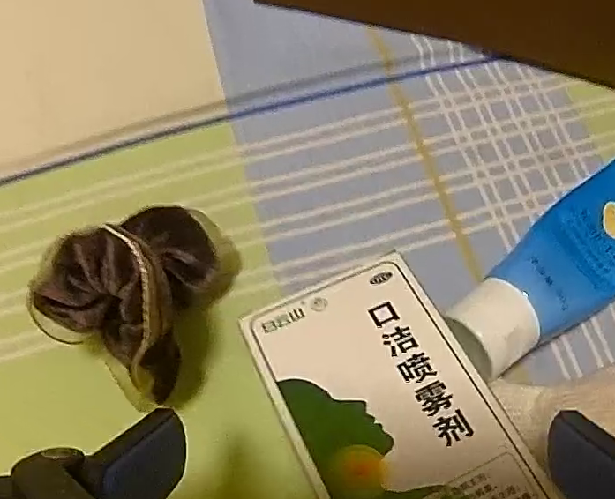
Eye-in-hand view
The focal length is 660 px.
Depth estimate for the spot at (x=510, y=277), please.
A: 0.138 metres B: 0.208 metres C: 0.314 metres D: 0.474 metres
B: 0.208 metres
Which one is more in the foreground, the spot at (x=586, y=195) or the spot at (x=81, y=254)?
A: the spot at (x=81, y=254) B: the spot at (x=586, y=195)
A: the spot at (x=81, y=254)
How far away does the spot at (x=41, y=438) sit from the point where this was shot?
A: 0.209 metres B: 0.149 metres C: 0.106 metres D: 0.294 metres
A: 0.209 metres
